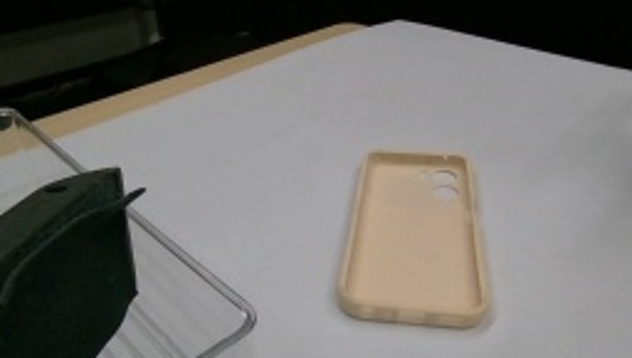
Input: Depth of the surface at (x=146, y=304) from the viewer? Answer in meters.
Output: 0.295
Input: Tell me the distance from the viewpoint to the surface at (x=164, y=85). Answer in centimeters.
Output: 62.0
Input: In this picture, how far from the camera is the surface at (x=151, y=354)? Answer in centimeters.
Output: 26.7
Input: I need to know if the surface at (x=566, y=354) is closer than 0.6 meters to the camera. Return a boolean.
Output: true
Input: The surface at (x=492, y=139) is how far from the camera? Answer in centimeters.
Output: 44.7
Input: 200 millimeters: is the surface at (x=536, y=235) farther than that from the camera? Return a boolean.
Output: true
